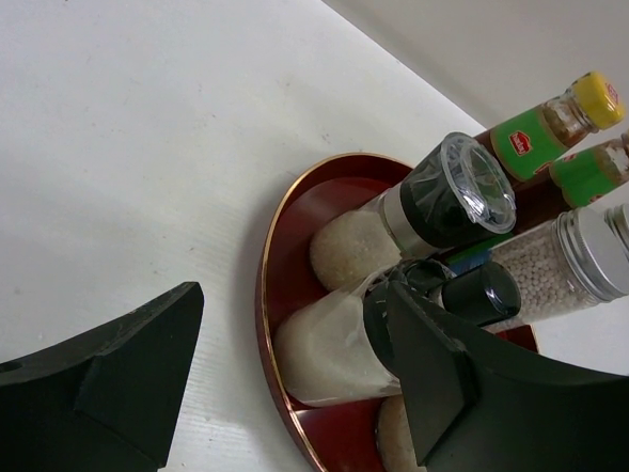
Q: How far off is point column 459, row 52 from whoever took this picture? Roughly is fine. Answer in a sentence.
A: I'd estimate 56 cm.
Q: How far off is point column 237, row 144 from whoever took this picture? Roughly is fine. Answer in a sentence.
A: I'd estimate 32 cm.
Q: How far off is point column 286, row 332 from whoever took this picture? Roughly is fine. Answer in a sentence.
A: I'd estimate 25 cm.
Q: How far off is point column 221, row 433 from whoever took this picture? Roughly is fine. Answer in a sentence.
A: I'd estimate 23 cm.
